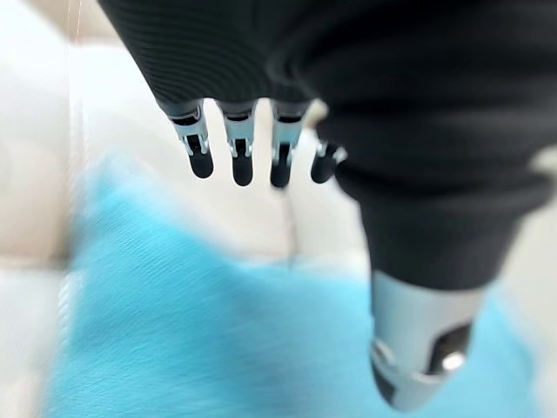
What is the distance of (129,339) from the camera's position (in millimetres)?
171

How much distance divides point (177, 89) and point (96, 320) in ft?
0.485

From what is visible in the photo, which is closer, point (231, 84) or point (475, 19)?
point (475, 19)

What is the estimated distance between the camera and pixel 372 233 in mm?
62

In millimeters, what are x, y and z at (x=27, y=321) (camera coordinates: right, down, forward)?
(-132, 50, 140)

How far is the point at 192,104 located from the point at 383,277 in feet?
0.308

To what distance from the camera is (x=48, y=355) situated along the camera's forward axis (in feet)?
0.471

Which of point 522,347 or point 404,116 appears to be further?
point 522,347

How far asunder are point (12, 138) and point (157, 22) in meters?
0.153

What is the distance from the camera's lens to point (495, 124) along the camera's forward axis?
44mm

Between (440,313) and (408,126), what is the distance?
1.63 inches

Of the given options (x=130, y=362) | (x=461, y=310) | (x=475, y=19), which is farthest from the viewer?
(x=130, y=362)

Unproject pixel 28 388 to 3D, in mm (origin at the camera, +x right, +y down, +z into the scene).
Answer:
(-128, 82, 134)

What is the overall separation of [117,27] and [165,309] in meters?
0.169

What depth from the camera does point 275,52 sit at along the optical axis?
60 millimetres

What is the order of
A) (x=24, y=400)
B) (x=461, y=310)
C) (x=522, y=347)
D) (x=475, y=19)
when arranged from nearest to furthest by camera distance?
(x=475, y=19) → (x=461, y=310) → (x=24, y=400) → (x=522, y=347)

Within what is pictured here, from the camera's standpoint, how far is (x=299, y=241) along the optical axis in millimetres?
370

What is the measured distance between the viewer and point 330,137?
0.064m

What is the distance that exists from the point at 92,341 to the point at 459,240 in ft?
0.629

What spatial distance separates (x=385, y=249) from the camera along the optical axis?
61 millimetres

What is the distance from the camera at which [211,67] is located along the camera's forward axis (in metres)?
0.074

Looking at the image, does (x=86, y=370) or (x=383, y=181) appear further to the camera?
(x=86, y=370)

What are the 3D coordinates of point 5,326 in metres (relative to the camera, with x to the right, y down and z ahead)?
(-0.136, 0.050, 0.132)
